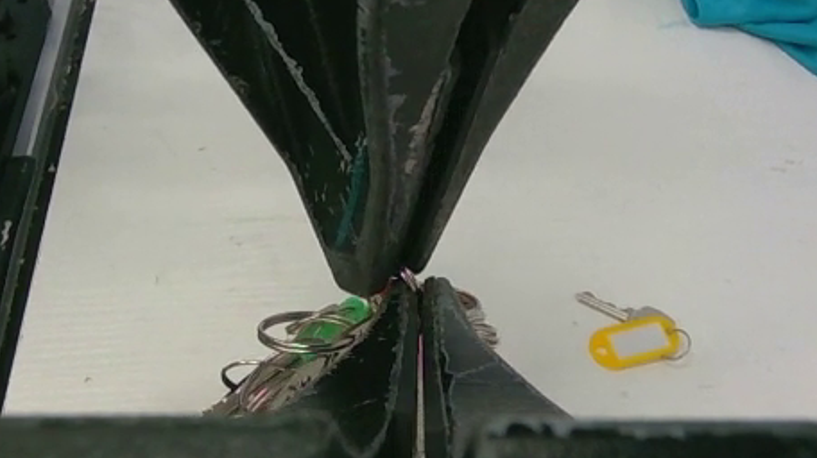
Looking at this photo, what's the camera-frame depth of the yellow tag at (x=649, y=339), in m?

about 0.356 m

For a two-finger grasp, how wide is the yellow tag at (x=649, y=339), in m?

about 0.023 m

